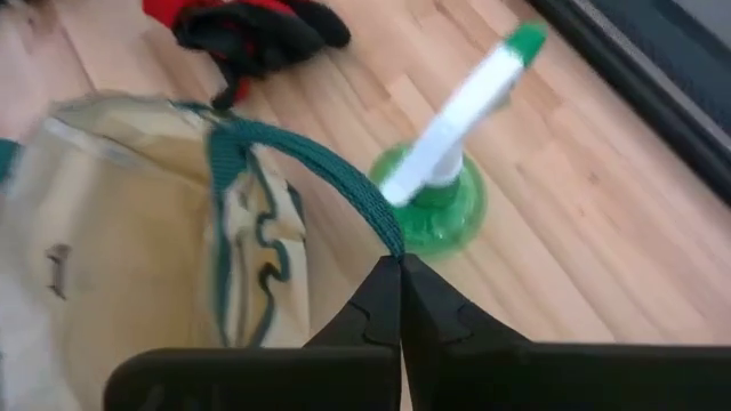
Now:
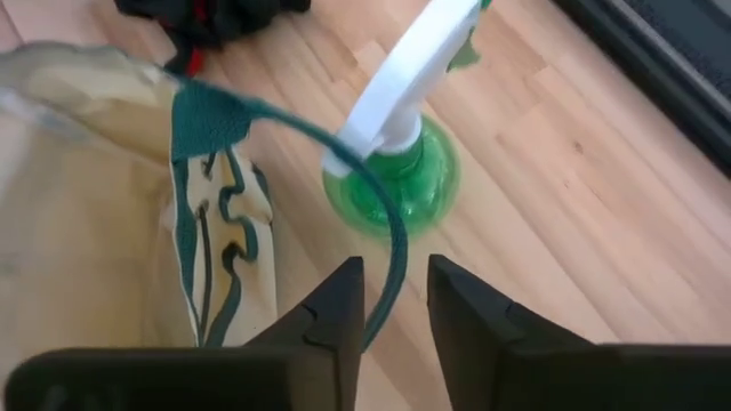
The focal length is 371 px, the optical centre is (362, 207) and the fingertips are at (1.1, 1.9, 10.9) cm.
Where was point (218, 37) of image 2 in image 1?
[264, 68]
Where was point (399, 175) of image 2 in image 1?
[438, 204]
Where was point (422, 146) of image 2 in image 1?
[459, 179]
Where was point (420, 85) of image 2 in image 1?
[467, 132]
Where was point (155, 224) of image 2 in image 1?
[201, 238]
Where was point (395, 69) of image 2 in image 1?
[451, 117]
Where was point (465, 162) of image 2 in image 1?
[491, 191]
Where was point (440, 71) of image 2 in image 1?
[484, 119]
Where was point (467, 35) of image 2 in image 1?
[507, 90]
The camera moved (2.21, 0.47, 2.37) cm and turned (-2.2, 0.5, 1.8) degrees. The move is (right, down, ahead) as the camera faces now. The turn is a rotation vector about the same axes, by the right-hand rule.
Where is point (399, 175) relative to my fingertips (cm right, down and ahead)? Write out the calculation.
Match in image 1: (438, 204)
Lens distortion: small
With the camera's turn undone = (438, 204) rotated by (2.2, -0.5, -1.8) degrees = (434, 187)
Parallax in x = 434 - 399 = 35 px
Pixels from centre = 434 - 362 = 72 px
Depth = (focal length * move right - pixels from centre * move ahead) / parallax = (371 * 2.21 - 72 * 2.37) / 35 = (819.91 - 170.64) / 35 = 649.27 / 35 = 18.6 cm
Right of the camera = (x - centre x) * depth / focal length = (399 - 362) * 18.6 / 371 = 1.9 cm
Down from the camera = (y - centre y) * depth / focal length = (175 - 207) * 18.6 / 371 = -1.6 cm
From the fingertips = (right, down, depth) - fingertips = (1.9, -1.6, 18.6) - (1.1, 1.9, 10.9) = (0.8, -3.5, 7.7) cm
Between the fingers? no
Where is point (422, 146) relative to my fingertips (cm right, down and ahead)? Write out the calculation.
Match in image 1: (459, 179)
Lens distortion: small
With the camera's turn undone = (459, 179) rotated by (2.2, -0.5, -1.8) degrees = (455, 162)
Parallax in x = 455 - 422 = 33 px
Pixels from centre = 455 - 362 = 93 px
Depth = (focal length * move right - pixels from centre * move ahead) / parallax = (371 * 2.21 - 93 * 2.37) / 33 = (819.91 - 220.41) / 33 = 599.5 / 33 = 18.2 cm
Right of the camera = (x - centre x) * depth / focal length = (422 - 362) * 18.2 / 371 = 2.9 cm
Down from the camera = (y - centre y) * depth / focal length = (146 - 207) * 18.2 / 371 = -3.0 cm
From the fingertips = (right, down, depth) - fingertips = (2.9, -3.0, 18.2) - (1.1, 1.9, 10.9) = (1.8, -4.9, 7.3) cm
Between the fingers? no
